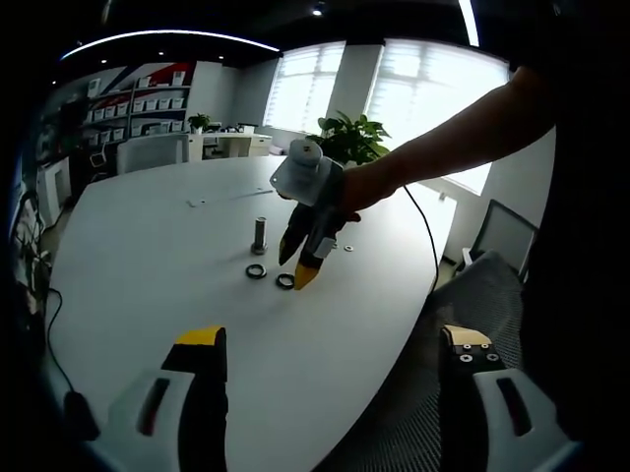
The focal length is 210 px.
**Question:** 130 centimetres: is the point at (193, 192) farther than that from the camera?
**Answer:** no

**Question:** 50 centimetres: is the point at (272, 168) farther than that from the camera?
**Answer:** yes

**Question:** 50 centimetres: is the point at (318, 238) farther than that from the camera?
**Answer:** no

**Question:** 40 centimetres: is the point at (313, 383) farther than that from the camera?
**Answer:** no

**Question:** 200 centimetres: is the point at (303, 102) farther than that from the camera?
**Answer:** yes

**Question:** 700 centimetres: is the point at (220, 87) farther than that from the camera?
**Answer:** no

